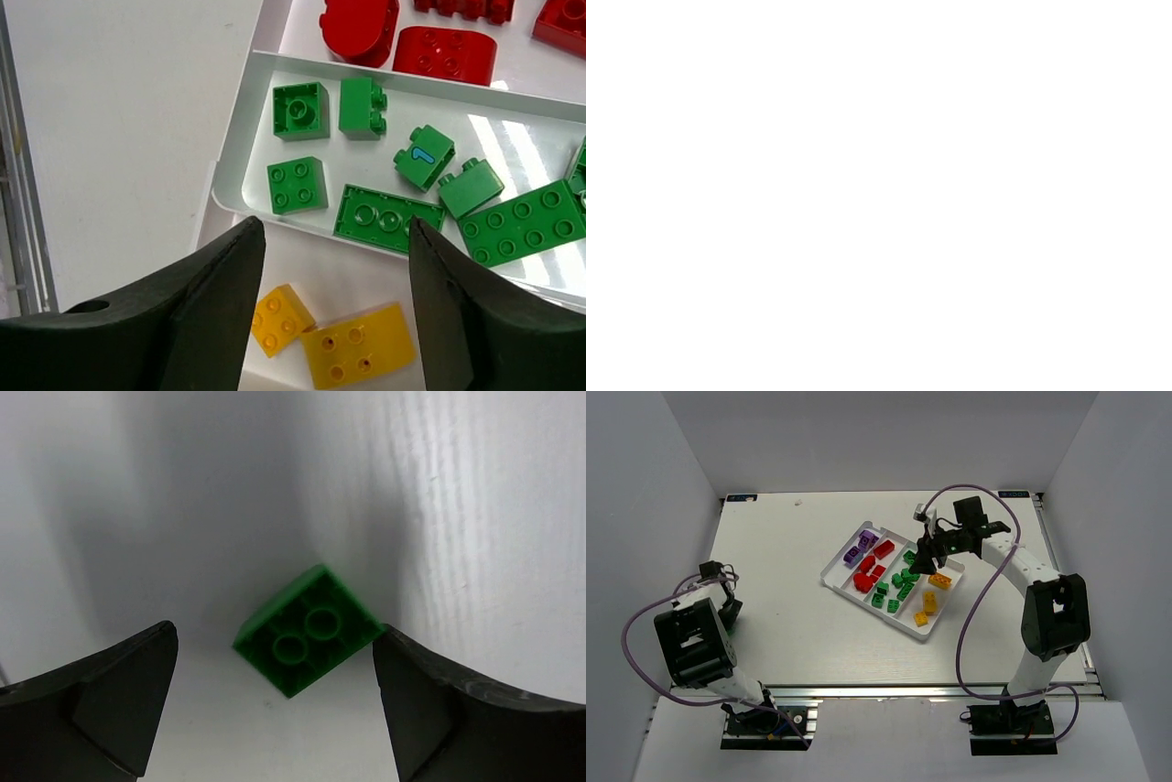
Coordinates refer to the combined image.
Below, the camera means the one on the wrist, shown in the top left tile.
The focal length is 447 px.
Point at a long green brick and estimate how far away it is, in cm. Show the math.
Location: (525, 223)
Opposite edges: (468, 248), (578, 206)
Span in the image = sqrt((578 - 468)^2 + (248 - 206)^2) = 118 px
True span ≈ 6.3 cm
Distance from the camera = focal length * true span / span in the image = 447 * 6.3 / 118 = 23.9 cm
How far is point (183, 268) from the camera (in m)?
0.097
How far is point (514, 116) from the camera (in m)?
0.270
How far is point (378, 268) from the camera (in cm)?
28.2
